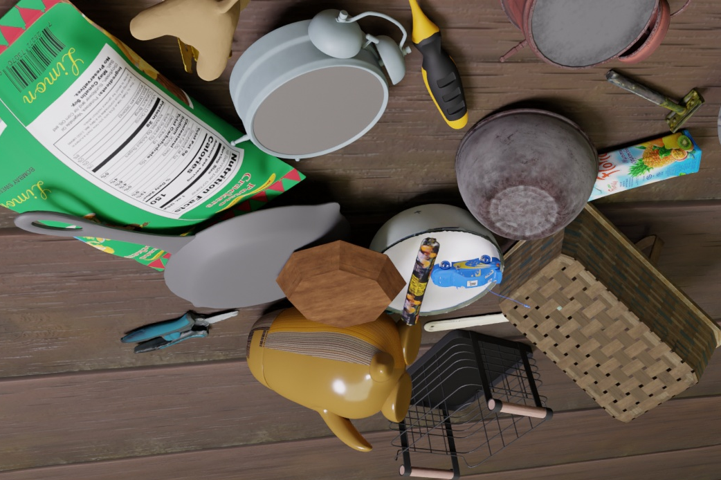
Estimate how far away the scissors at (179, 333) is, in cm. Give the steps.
Edge pixels: (123, 342), (238, 310)
True size across the view ≈ 14.8 cm
Size in pixels = sqrt((238 - 123)^2 + (342 - 310)^2) = 119 px
Focal length ≈ 630 px
Distance from the camera = focal length * true size / size in pixels = 630 * 14.8 / 119 = 78.4 cm
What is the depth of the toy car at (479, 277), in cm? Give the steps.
Edge pixels: (430, 281), (526, 304)
True size across the view ≈ 10.3 cm
Size in pixels = sqrt((526 - 430)^2 + (304 - 281)^2) = 99 px
Distance from the camera = focal length * true size / size in pixels = 630 * 10.3 / 99 = 65.5 cm
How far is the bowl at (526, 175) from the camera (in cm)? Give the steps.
Edge pixels: (455, 172), (598, 172)
True size across the view ≈ 14.1 cm
Size in pixels = 598 - 455 = 143 px
Distance from the camera = focal length * true size / size in pixels = 630 * 14.1 / 143 = 62.1 cm
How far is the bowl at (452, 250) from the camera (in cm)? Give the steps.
Edge pixels: (404, 209), (473, 302)
True size across the view ≈ 12.9 cm
Size in pixels = sqrt((473 - 404)^2 + (302 - 209)^2) = 116 px
Distance from the camera = focal length * true size / size in pixels = 630 * 12.9 / 116 = 70.1 cm
